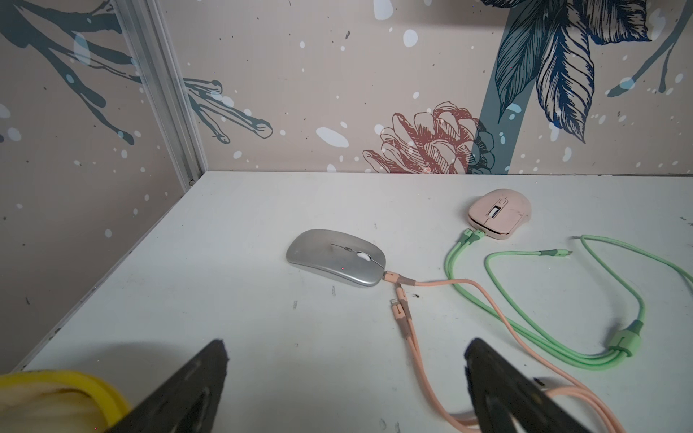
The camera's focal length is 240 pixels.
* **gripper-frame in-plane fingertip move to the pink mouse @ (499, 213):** right 199 millimeters and down 55 millimeters
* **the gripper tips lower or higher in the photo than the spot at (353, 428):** higher
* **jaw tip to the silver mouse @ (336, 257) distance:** 163 millimeters
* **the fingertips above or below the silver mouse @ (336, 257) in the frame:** below
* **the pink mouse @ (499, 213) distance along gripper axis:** 216 millimeters
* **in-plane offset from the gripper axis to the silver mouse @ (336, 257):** left 9 millimeters and down 68 millimeters
